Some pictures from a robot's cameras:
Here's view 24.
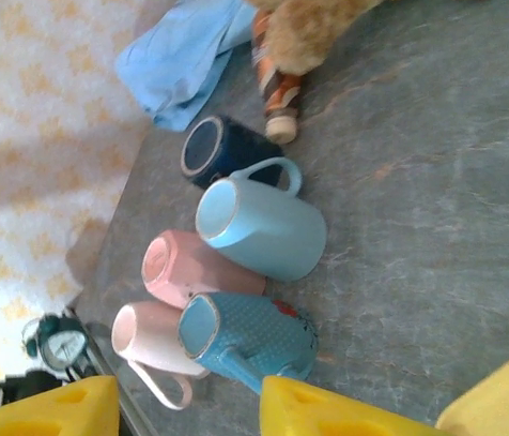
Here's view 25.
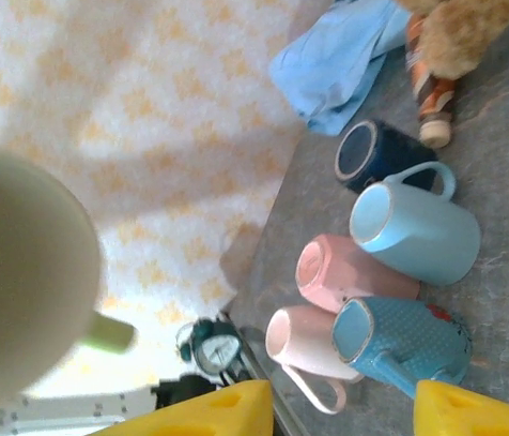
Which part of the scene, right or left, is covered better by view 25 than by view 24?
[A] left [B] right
[A] left
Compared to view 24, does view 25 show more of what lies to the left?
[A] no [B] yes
[B] yes
